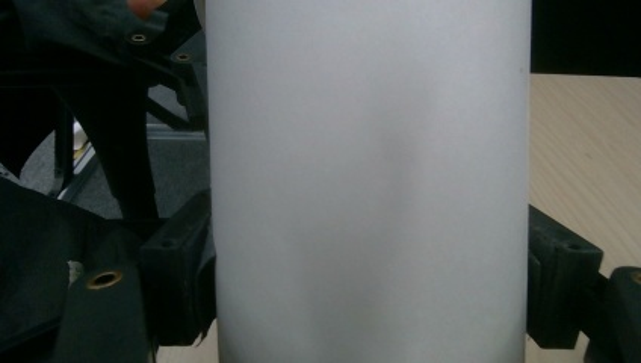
**Now determine: point (88,21) or the cup wall at (371,182), which is farther from the camera?**
Point (88,21).

**depth of point (37,58)
A rough figure will do.**
31 centimetres.

**From the camera's point of view, which is nearer: point (114,38) or point (513,322)?**
Point (513,322).

